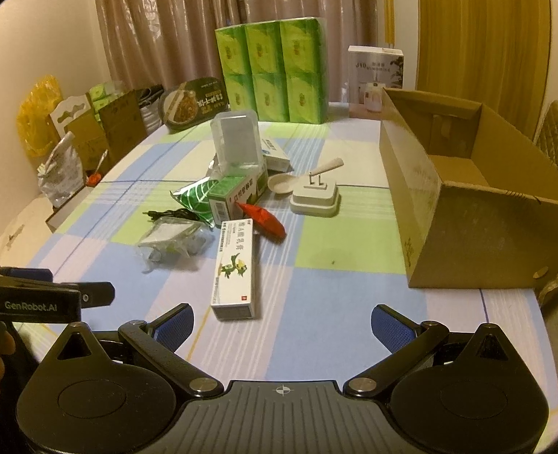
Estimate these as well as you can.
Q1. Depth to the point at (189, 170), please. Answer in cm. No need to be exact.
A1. Looks like 50 centimeters.

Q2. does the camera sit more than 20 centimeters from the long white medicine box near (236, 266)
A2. Yes.

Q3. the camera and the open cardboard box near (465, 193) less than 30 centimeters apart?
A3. Yes.

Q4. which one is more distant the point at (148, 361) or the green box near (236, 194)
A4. The green box near (236, 194) sits farther back.

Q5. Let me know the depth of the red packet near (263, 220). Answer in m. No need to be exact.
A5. Estimated at 0.32 meters.

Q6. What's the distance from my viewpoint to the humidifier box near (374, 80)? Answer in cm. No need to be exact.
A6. I'd say 54 centimeters.

